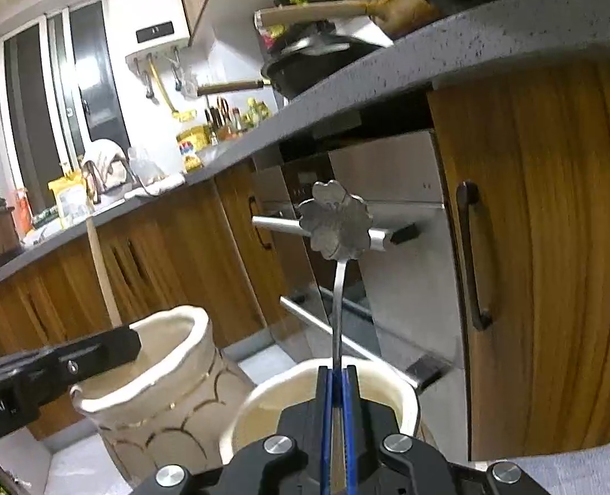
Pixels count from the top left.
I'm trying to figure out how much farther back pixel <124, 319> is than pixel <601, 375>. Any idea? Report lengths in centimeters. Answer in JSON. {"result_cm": 95.4}
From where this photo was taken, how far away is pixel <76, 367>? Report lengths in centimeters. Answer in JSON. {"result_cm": 12.0}
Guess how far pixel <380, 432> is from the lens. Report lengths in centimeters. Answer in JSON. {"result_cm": 8.1}
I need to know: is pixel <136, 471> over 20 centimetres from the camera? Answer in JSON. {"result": false}
